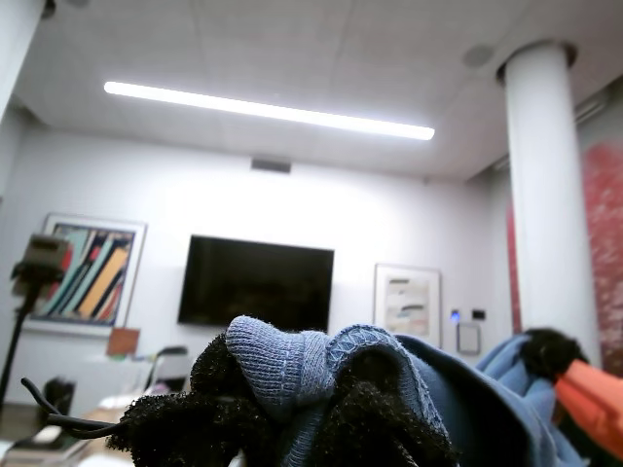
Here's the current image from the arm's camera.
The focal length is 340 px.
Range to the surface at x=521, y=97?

That's 175.1 centimeters.

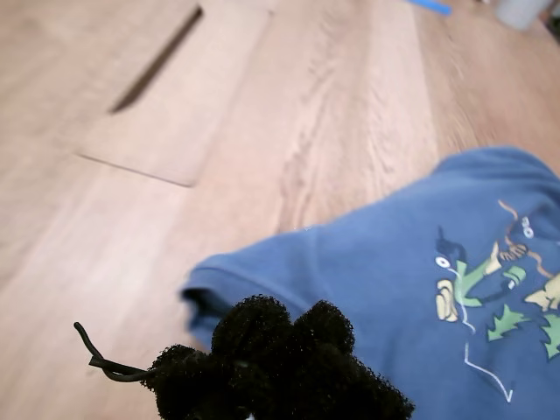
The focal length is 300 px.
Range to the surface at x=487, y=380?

That's 14.5 centimeters.

